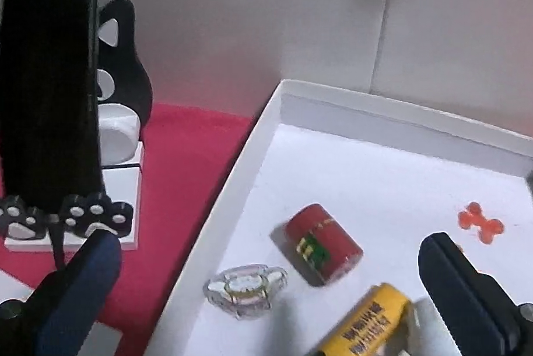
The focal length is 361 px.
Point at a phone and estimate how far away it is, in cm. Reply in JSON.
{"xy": [50, 83], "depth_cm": 18.7}
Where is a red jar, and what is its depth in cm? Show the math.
Position in the image: (324, 244)
Edge pixels: (302, 260), (340, 225)
Size in the image = √((340 - 302)² + (260 - 225)²) = 52 px
Physical size ≈ 2.9 cm
Depth = focal length × physical size / size in the image = 361 × 2.9 / 52 = 20.1 cm
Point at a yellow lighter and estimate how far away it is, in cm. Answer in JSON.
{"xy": [362, 335], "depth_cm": 16.3}
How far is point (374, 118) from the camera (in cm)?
27.8
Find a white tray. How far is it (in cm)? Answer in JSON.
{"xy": [397, 107], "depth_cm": 26.8}
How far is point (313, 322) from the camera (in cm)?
18.1
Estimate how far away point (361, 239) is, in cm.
22.4
